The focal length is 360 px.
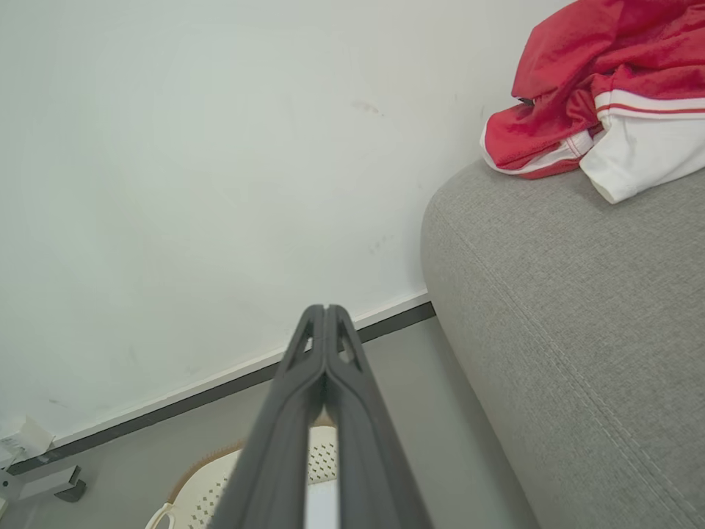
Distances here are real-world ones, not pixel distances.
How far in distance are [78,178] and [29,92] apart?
0.131 m

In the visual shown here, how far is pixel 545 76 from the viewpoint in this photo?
1.051 feet

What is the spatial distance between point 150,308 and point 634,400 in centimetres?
74.0

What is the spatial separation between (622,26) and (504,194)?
0.152m

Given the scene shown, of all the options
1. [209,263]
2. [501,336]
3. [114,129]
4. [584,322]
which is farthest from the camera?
[209,263]

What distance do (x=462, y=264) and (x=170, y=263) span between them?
0.522m

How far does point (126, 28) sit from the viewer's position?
0.466m

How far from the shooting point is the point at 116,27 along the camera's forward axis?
0.464 metres

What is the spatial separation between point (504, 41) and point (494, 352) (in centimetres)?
47.0

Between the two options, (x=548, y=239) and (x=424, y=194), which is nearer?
(x=548, y=239)

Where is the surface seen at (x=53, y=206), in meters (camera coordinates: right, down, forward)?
(-0.499, -0.098, 0.561)

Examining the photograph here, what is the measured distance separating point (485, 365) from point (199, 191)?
50.3 cm

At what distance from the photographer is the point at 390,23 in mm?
508

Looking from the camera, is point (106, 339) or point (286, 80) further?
point (106, 339)

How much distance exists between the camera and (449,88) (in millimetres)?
558

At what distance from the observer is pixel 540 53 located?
0.327m

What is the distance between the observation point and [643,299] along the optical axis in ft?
0.708

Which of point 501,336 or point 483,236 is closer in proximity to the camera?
point 501,336

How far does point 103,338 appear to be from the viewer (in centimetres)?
69.8

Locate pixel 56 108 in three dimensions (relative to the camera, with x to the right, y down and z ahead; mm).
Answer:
(-433, -230, 496)

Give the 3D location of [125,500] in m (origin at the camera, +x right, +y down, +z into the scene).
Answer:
(-0.484, 0.502, 0.674)

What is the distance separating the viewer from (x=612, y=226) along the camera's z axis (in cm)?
26.5

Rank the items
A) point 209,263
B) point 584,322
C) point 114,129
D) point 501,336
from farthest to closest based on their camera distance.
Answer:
1. point 209,263
2. point 114,129
3. point 501,336
4. point 584,322
